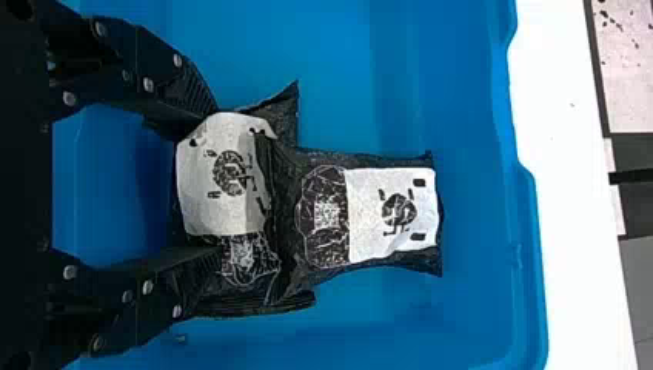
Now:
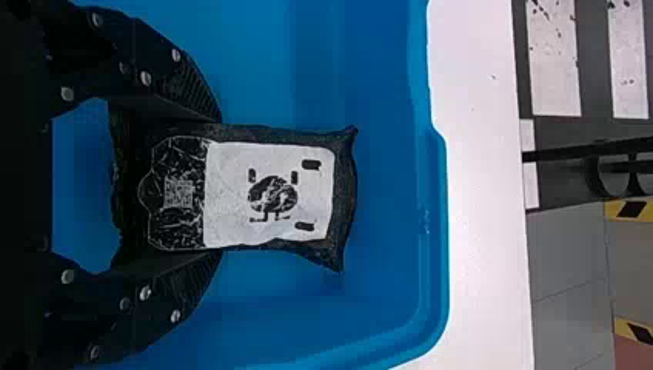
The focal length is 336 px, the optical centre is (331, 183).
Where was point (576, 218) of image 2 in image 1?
out of view
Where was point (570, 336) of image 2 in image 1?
out of view
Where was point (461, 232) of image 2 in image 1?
[549, 264]
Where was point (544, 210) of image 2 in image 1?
[634, 238]
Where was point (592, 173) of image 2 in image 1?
out of view
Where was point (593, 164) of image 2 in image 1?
out of view
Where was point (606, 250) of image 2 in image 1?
out of view
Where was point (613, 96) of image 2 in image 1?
out of view
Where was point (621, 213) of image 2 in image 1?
out of view
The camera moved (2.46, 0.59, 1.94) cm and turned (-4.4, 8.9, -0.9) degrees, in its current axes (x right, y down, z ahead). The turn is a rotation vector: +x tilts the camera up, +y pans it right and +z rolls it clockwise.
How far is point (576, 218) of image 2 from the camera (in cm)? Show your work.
Match in image 1: out of view, so can't triangulate
Estimated depth ≈ 165.2 cm
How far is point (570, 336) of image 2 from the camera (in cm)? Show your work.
Match in image 1: out of view, so can't triangulate
Estimated depth ≈ 160.0 cm
